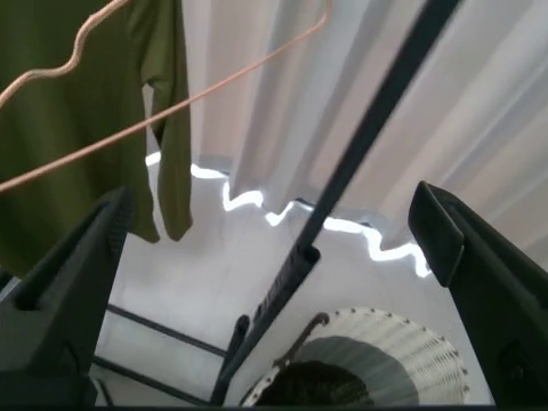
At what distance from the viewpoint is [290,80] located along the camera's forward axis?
3.408ft

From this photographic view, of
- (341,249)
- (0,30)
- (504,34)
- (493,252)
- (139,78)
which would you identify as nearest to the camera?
(493,252)

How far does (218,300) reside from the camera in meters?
1.17

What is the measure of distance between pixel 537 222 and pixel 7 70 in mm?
1418

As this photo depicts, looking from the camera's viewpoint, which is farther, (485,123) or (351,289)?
(351,289)

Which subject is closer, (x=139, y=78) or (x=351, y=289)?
(x=139, y=78)

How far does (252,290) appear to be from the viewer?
1214 mm

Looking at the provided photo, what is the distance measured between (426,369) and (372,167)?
62.4 cm

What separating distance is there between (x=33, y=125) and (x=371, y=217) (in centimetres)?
117.6

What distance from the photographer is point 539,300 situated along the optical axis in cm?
12.3

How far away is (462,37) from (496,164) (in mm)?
412

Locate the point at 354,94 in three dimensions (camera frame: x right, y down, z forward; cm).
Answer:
(21.8, -30.5, 103.4)

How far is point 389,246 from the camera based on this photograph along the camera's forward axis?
1.41 m

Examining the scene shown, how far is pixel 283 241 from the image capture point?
134.8 cm

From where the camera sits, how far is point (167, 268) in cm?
117.2

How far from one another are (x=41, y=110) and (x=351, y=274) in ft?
3.69

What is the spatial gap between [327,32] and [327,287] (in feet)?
2.62

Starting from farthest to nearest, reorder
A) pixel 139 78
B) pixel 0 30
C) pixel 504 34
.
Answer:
pixel 504 34 > pixel 139 78 > pixel 0 30

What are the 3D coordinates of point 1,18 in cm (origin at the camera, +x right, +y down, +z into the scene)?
(-27.9, -19.2, 35.2)

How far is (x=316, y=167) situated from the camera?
127.0 centimetres

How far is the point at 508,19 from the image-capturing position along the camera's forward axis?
2.701 feet

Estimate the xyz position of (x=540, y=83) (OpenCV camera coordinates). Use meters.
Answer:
(0.618, -0.283, 0.901)

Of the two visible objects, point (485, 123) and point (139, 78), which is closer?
point (139, 78)
